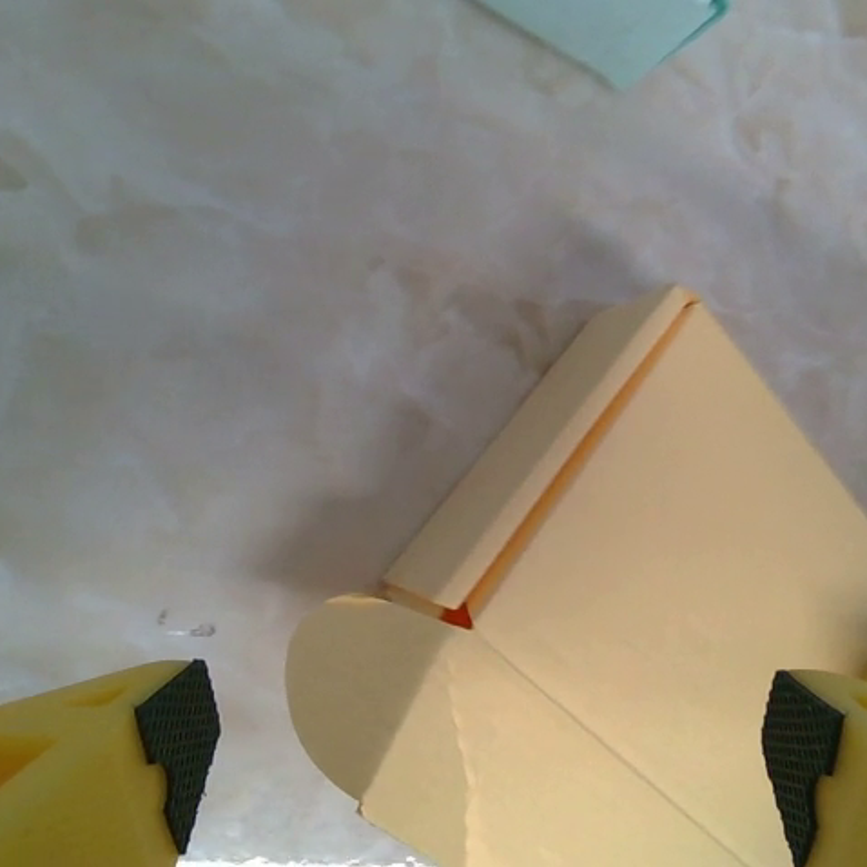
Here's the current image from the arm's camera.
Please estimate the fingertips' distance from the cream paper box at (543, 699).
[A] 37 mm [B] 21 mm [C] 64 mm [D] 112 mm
C
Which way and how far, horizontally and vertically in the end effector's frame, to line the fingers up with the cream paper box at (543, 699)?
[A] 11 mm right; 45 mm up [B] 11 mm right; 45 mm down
B
